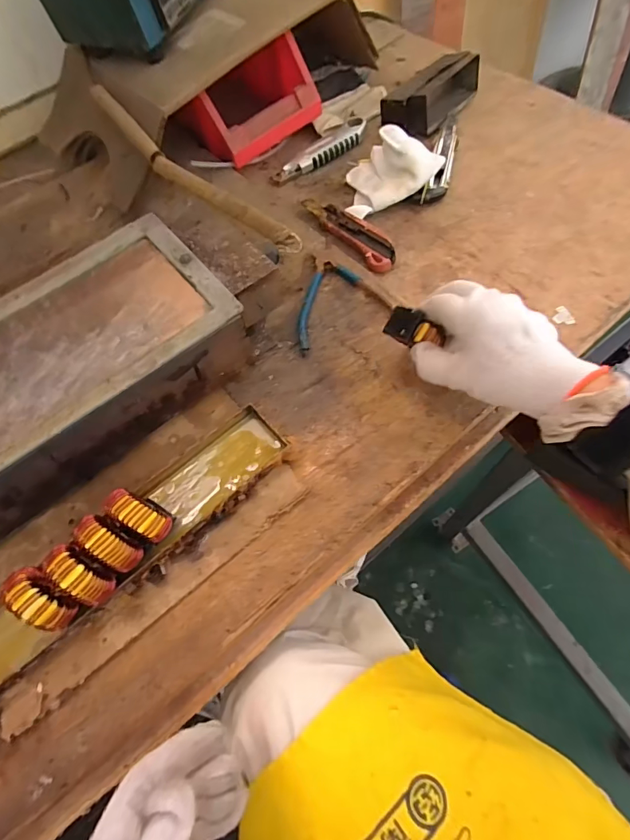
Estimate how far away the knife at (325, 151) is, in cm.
59.7
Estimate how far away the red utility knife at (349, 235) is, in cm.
51.9
